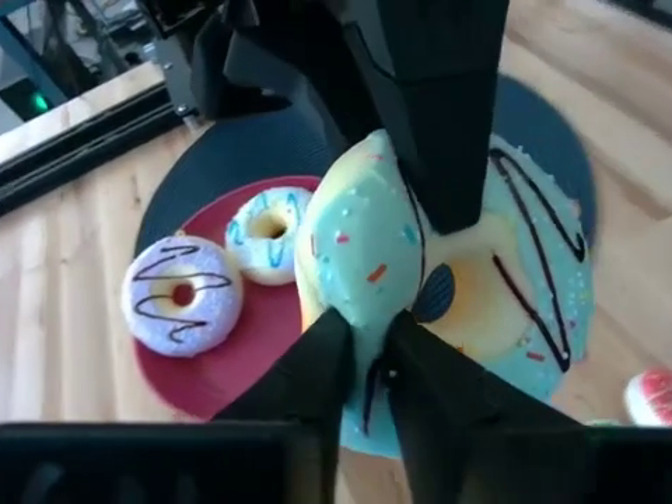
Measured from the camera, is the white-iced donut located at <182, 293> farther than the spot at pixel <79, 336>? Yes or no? no
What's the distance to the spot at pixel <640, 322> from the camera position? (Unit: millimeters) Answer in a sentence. That's 264 millimetres.
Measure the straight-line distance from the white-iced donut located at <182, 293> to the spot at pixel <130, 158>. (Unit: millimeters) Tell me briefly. roughly 283 millimetres
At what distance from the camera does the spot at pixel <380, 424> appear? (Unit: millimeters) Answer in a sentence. Its depth is about 106 millimetres.
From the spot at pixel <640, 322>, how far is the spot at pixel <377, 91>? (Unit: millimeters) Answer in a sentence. The distance is about 250 millimetres.
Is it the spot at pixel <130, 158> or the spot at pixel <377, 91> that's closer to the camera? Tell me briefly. The spot at pixel <377, 91>, I think.
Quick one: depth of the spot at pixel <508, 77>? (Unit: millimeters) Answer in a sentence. I'd estimate 416 millimetres.
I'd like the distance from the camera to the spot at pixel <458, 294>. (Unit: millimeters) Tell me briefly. Somewhere near 117 millimetres.
